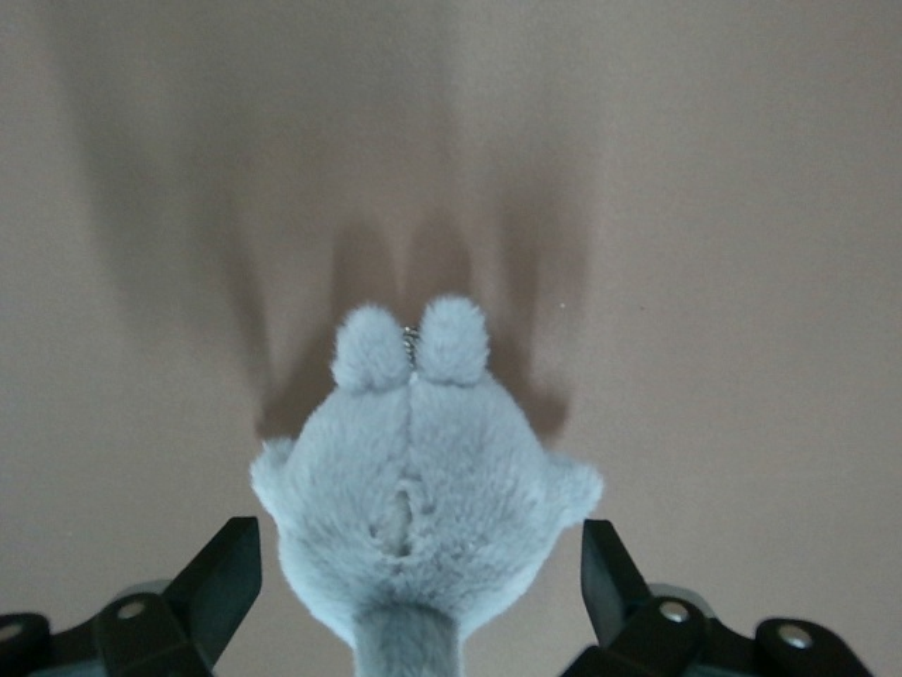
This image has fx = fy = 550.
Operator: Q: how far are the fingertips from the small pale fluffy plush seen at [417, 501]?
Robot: 3.0 cm.
